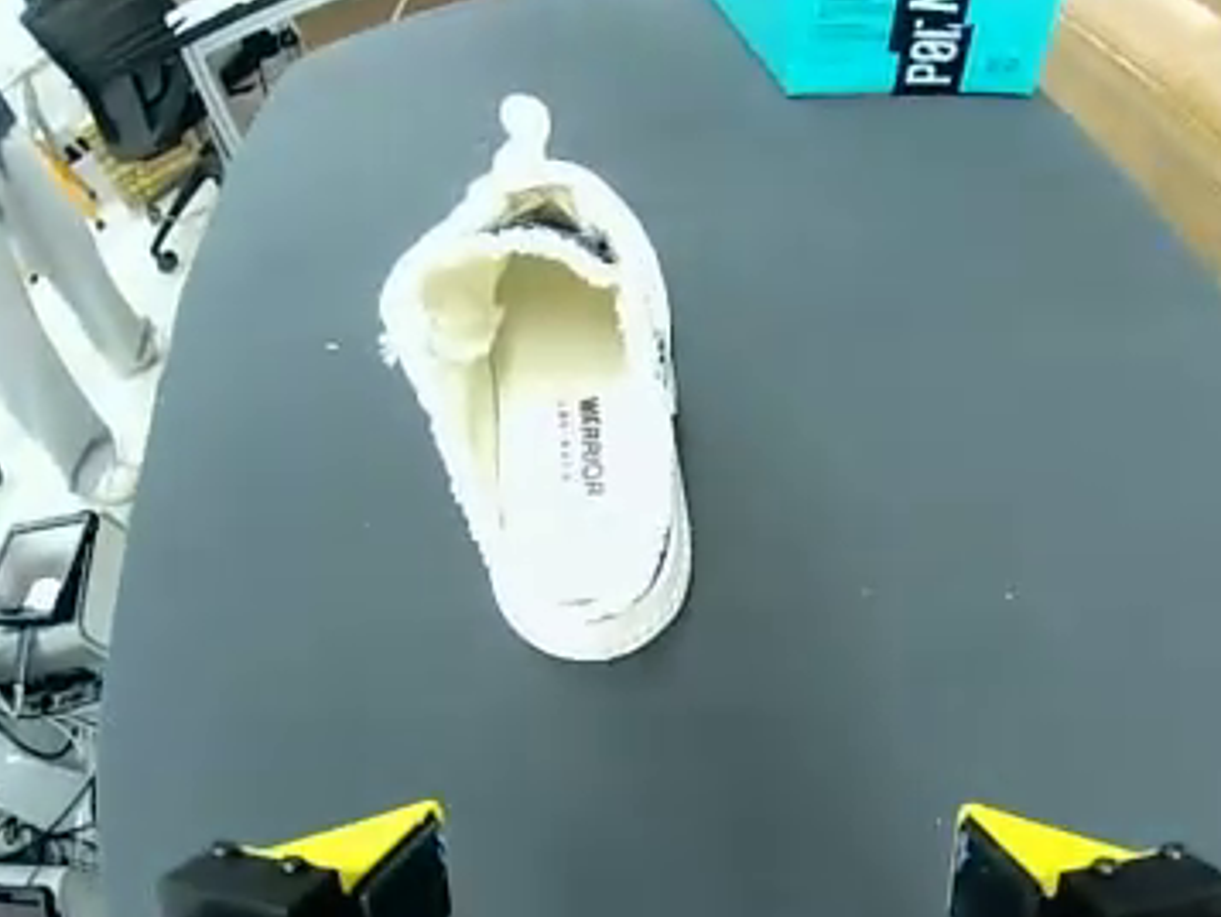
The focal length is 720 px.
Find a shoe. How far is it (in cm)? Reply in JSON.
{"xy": [524, 316], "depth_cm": 30.7}
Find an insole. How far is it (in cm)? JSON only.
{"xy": [586, 480], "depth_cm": 28.0}
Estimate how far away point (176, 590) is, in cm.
29.0
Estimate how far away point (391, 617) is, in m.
0.280
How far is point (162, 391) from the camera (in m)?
0.352
